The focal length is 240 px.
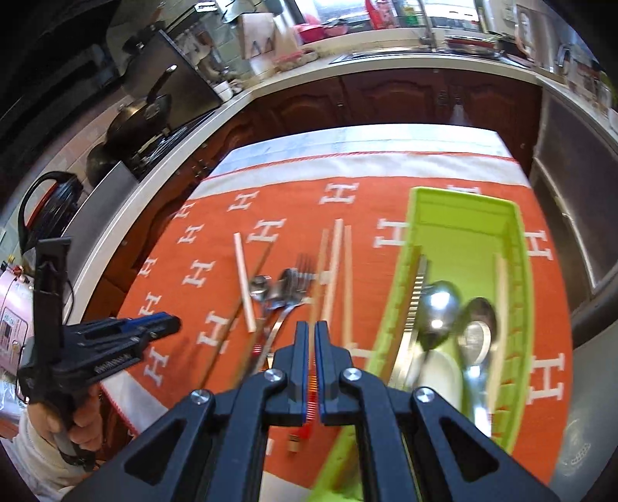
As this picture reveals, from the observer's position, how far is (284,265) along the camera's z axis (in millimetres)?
275

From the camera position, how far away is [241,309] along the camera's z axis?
0.26 meters

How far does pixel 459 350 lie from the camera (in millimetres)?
153

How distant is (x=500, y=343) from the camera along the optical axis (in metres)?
0.14

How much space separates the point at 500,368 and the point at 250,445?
192 millimetres

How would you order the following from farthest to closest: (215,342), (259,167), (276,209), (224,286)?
(259,167) > (276,209) > (224,286) > (215,342)

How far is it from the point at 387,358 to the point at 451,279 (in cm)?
10.0

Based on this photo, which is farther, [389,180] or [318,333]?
[389,180]

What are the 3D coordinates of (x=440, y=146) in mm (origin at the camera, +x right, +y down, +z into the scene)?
(223, -204, 322)

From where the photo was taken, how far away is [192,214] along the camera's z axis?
434 millimetres

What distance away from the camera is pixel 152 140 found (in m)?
0.66

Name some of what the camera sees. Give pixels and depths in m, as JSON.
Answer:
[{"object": "cloth", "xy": [216, 278], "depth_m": 0.302}]

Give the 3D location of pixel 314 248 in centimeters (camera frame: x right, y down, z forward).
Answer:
(0.5, -2.0, 27.6)

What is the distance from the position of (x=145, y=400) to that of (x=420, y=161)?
0.53 metres

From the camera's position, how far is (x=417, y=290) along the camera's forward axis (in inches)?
7.74

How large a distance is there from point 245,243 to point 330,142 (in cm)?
27.4

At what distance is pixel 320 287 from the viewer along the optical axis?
24.3cm

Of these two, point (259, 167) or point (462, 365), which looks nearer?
point (462, 365)
